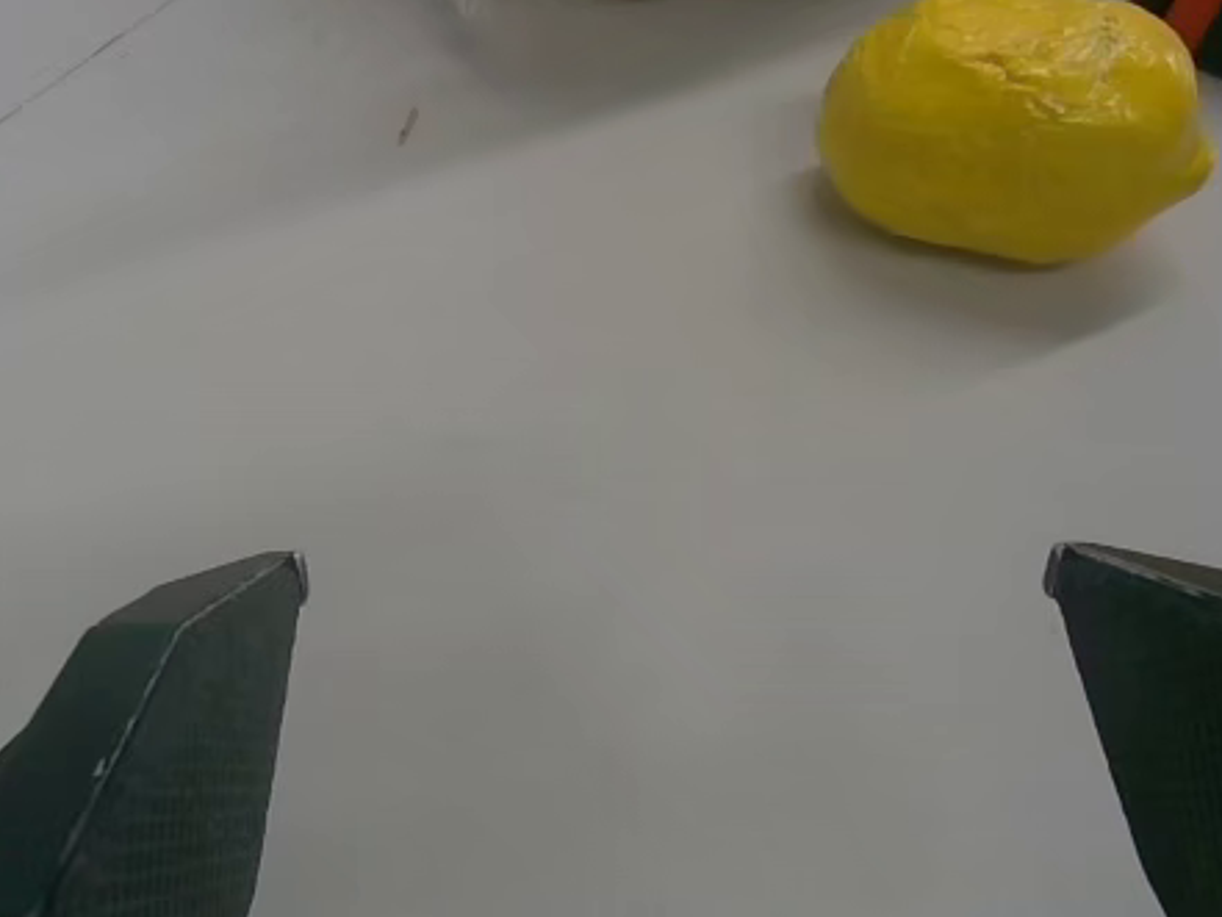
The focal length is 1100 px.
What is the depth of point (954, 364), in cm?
23.7
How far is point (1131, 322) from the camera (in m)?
0.24
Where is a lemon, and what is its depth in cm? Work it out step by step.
Position in the image: (1012, 120)
Endpoints: (829, 86), (1213, 157)
Size in pixels = √((1213 - 829)² + (157 - 86)²) = 391 px
Physical size ≈ 7.7 cm
Distance = focal length × physical size / size in pixels = 1100 × 7.7 / 391 = 21.7 cm
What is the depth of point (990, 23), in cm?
21.3
